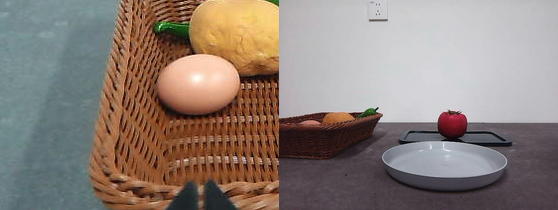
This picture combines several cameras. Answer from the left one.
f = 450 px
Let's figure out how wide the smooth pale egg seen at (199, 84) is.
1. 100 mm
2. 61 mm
2
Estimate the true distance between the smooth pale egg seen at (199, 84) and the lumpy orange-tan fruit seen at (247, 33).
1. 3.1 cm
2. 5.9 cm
2
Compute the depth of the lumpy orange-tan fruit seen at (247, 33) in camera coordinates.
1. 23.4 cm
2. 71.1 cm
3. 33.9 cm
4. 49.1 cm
3
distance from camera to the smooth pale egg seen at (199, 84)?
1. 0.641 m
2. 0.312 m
2
